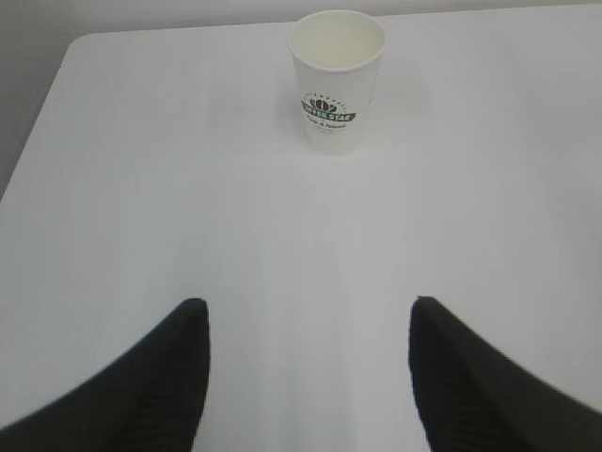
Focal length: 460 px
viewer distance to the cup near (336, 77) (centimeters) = 38
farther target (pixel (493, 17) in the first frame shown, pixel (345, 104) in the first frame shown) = pixel (493, 17) in the first frame shown
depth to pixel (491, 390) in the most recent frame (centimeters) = 8
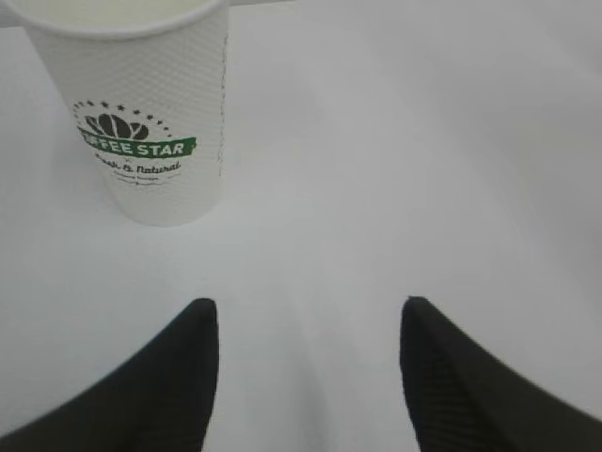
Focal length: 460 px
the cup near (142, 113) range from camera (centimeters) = 18
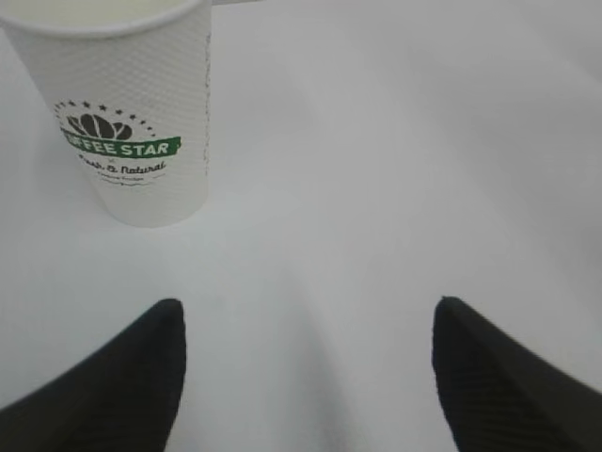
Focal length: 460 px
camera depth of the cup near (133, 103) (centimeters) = 18
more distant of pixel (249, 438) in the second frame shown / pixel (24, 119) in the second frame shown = pixel (24, 119) in the second frame shown
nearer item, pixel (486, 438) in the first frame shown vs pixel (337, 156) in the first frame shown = pixel (486, 438) in the first frame shown
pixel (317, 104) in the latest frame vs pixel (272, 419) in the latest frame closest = pixel (272, 419) in the latest frame
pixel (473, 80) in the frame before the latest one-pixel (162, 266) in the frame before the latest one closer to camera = pixel (162, 266) in the frame before the latest one
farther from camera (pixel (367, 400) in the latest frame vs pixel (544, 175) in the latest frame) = pixel (544, 175) in the latest frame
